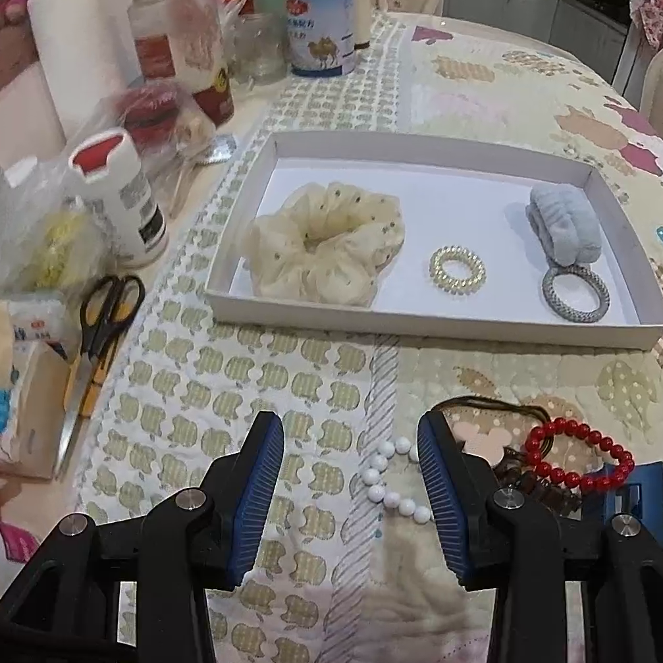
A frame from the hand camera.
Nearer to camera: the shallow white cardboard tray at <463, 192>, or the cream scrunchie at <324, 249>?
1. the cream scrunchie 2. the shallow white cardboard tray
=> 1
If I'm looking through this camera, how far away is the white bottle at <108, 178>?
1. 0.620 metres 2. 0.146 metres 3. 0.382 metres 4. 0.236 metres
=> 4
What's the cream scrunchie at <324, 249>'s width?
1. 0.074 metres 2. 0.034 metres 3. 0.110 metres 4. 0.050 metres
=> 3
